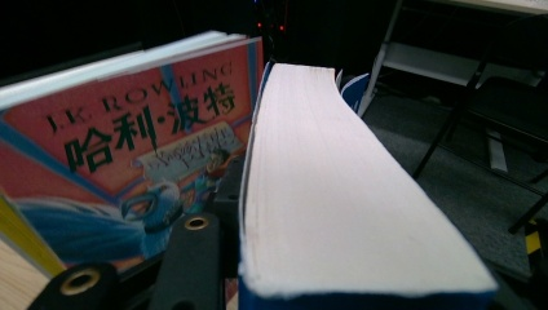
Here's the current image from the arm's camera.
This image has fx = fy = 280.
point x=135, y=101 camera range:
16.2 cm
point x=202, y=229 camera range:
6.9 cm
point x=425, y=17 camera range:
157.2 cm
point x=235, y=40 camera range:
19.8 cm
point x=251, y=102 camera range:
22.0 cm
